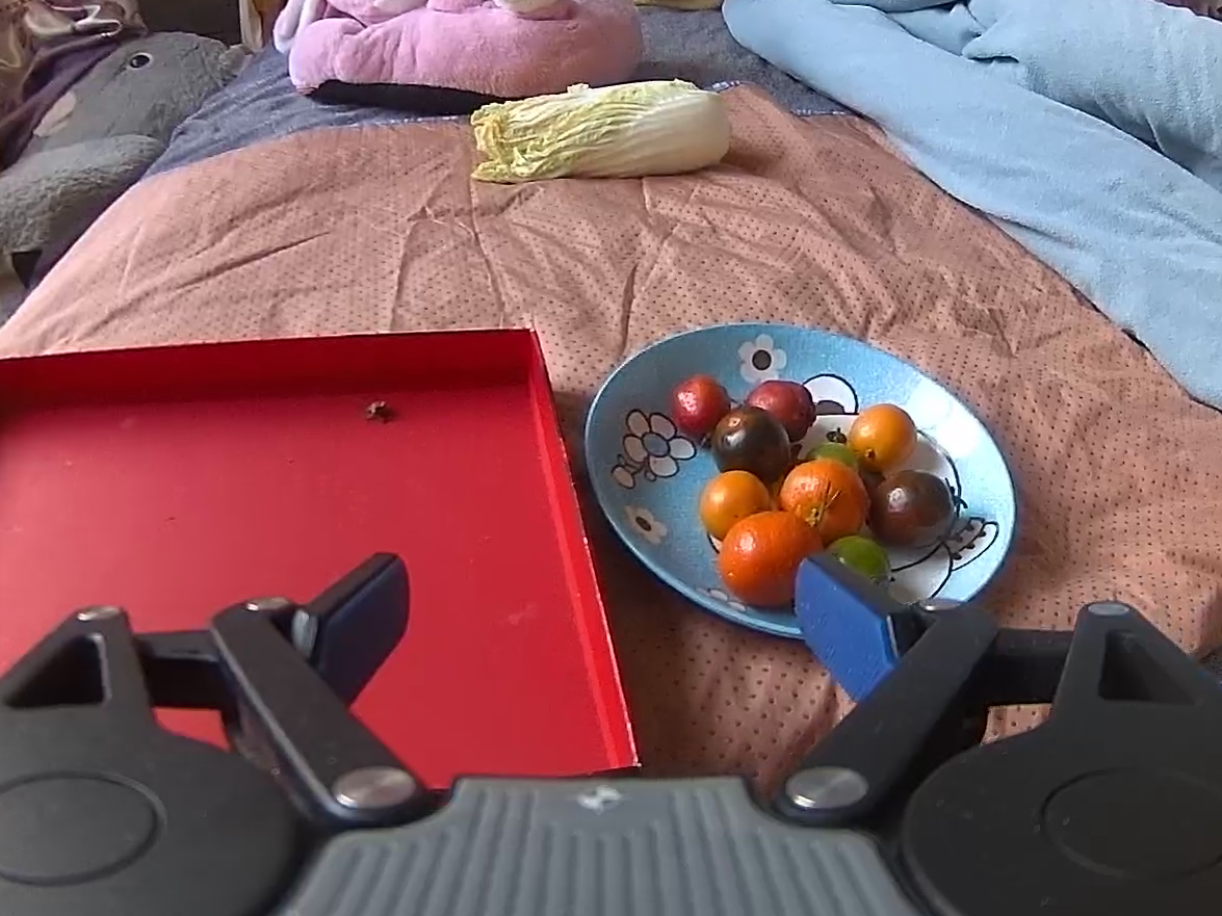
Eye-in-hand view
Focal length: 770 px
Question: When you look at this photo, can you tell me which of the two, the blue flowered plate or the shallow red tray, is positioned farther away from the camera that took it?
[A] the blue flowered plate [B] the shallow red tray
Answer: A

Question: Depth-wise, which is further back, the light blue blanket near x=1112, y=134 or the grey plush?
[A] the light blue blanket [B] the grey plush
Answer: B

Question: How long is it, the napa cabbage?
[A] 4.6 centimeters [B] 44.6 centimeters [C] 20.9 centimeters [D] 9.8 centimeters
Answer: C

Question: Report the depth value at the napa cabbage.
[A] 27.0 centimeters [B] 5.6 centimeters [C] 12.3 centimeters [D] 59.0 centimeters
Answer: D

